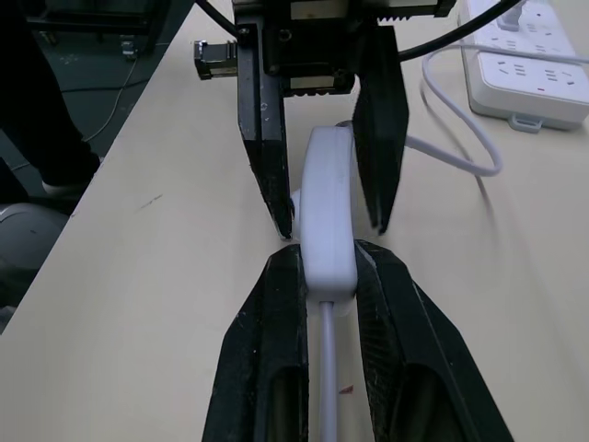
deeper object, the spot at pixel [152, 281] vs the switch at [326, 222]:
The spot at pixel [152, 281].
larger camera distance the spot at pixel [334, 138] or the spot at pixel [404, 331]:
The spot at pixel [334, 138].
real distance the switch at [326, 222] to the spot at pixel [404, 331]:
1.4 in.
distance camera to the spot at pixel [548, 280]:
8.3 in.
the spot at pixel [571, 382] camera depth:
7.1 in.
